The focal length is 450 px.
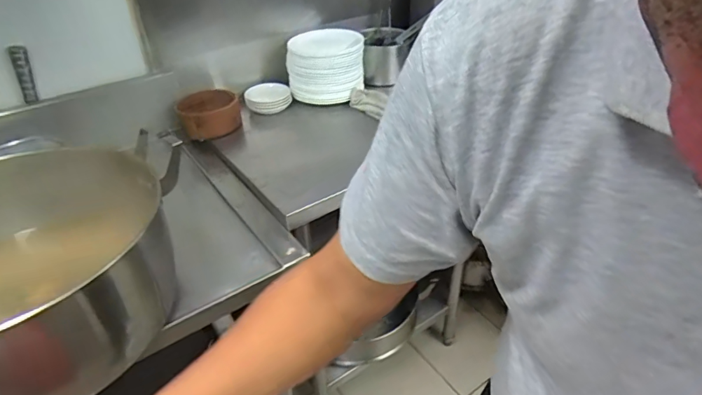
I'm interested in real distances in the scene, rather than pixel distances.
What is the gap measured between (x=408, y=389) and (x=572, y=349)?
139.3 cm

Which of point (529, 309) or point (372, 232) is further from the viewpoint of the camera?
point (372, 232)

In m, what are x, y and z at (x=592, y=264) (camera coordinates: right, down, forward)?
(0.128, 0.035, 0.241)

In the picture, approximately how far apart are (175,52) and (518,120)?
3.300 ft

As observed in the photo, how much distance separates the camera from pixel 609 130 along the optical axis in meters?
0.21

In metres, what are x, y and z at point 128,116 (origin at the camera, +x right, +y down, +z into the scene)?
(-0.549, -0.200, 1.122)

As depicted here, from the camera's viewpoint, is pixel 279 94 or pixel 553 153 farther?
pixel 279 94

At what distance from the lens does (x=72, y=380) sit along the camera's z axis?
58.9 cm

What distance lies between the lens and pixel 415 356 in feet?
5.24

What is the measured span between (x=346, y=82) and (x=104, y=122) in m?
0.60

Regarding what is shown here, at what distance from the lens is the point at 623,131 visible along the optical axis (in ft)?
0.69

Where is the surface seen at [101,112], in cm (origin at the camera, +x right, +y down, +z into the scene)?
(-58.0, -19.8, 105.9)

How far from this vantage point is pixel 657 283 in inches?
8.55

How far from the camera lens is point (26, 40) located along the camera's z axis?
3.930 feet

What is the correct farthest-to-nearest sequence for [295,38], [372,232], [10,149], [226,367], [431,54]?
[295,38] → [10,149] → [226,367] → [372,232] → [431,54]

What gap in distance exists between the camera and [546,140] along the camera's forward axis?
9.46 inches

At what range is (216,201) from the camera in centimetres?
82.1

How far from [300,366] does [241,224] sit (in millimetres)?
436

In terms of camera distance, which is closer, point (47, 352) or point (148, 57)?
point (47, 352)

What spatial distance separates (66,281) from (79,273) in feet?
0.07

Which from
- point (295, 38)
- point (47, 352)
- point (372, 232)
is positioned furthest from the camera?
point (295, 38)

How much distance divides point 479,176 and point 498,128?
0.099 ft

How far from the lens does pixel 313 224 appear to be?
0.88 m
